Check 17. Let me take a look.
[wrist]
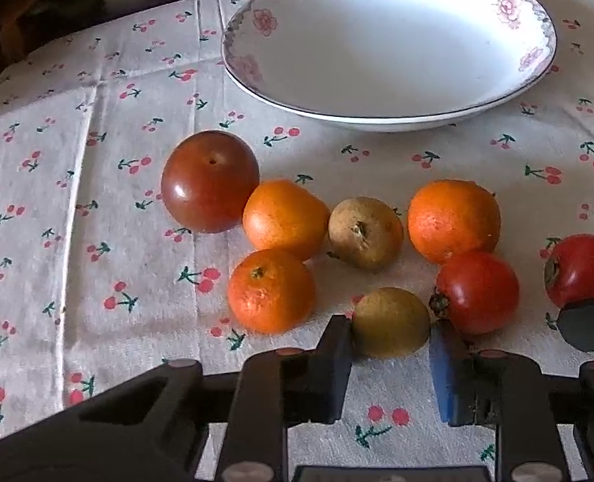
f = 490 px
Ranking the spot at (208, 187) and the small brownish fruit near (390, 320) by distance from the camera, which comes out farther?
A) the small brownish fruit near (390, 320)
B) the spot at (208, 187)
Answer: B
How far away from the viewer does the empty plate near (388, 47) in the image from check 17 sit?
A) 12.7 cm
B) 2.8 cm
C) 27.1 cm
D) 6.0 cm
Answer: C
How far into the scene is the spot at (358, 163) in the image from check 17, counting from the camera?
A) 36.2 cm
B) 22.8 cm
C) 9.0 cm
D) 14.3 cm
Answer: B
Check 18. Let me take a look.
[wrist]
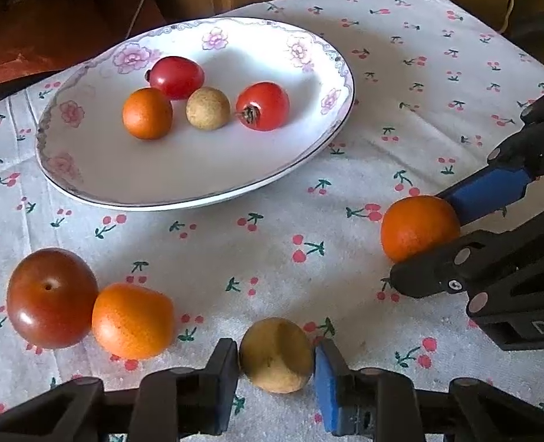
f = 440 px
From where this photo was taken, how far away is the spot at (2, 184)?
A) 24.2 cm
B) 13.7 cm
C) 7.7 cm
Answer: A
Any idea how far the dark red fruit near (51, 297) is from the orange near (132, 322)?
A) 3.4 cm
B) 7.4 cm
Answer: A
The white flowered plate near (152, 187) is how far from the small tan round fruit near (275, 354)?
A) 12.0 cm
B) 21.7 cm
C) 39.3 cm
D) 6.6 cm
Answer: A
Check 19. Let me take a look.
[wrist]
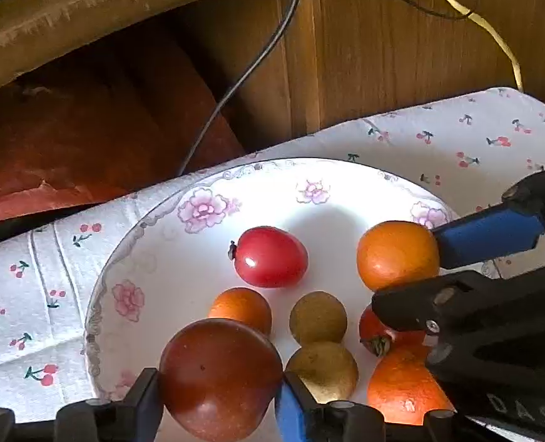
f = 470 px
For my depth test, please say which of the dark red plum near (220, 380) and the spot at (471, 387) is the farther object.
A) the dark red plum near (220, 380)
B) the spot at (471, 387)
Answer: A
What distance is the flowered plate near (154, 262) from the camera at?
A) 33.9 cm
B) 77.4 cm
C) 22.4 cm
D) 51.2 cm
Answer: C
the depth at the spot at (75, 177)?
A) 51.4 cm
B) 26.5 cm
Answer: B
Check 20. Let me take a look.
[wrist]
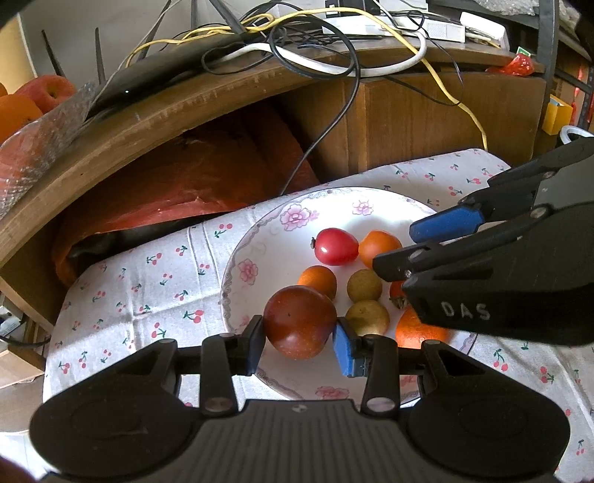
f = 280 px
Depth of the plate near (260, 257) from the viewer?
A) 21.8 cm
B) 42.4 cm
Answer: A
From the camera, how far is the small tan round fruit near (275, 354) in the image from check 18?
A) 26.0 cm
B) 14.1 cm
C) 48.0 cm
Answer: B
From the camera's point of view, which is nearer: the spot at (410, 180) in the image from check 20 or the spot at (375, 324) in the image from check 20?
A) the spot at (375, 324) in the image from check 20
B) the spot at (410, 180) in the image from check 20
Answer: A
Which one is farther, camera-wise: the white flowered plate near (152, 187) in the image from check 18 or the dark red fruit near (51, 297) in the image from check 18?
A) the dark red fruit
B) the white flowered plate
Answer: B
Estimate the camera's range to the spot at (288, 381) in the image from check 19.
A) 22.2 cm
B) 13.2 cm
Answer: B
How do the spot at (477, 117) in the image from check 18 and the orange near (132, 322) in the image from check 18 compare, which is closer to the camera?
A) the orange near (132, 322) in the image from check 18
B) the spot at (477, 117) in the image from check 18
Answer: A
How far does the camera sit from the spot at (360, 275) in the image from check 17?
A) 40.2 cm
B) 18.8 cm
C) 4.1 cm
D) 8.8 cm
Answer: B
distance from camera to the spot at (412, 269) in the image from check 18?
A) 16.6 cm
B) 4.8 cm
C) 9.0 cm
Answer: A
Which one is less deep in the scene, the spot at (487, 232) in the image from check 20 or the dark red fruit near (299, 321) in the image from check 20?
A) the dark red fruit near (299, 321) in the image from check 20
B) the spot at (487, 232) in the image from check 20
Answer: B
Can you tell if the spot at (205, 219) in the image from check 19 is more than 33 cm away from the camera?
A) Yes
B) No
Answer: B
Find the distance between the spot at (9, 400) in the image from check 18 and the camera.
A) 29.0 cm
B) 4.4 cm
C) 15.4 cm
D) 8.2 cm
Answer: C
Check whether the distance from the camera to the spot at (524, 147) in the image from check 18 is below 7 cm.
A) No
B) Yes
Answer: A
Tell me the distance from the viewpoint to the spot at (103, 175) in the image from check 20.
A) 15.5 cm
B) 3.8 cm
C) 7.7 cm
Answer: A
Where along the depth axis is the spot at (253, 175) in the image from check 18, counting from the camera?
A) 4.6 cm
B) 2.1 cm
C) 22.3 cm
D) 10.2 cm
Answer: C
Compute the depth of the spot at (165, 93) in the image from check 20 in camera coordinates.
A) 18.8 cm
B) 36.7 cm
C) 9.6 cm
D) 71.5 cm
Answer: A
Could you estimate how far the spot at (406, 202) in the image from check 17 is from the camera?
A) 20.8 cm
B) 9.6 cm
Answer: A
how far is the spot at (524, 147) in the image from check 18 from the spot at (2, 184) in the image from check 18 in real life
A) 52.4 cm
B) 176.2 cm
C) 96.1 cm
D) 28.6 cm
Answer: D
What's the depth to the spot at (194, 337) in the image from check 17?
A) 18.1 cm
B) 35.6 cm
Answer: A
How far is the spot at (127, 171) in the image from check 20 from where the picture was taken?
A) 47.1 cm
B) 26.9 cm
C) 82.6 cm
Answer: B
